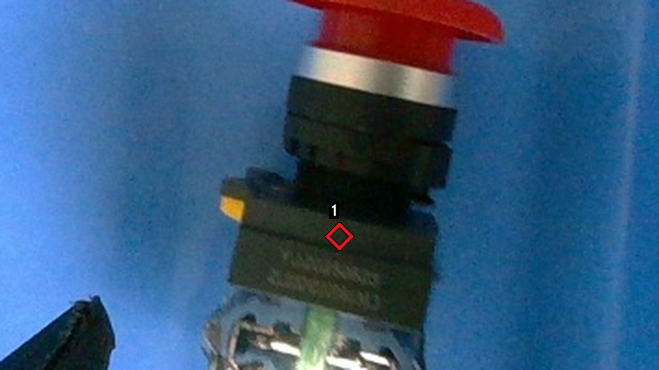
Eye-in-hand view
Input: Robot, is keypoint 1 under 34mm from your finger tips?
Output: yep
